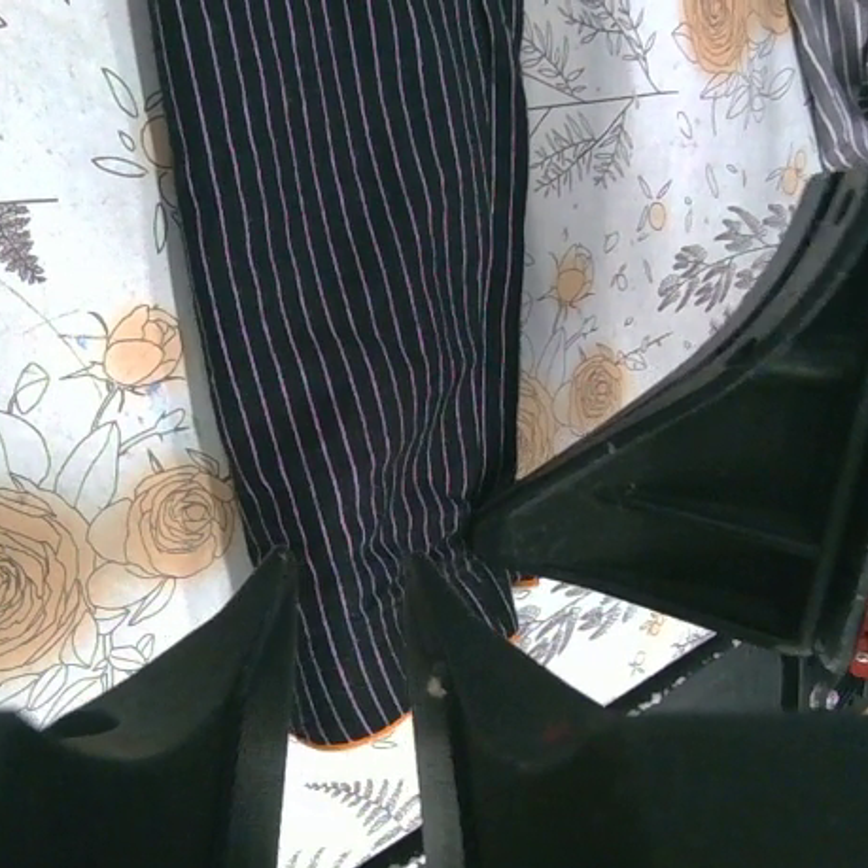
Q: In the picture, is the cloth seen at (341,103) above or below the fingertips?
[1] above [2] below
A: 1
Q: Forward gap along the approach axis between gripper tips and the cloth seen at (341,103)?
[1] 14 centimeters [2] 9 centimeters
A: 2
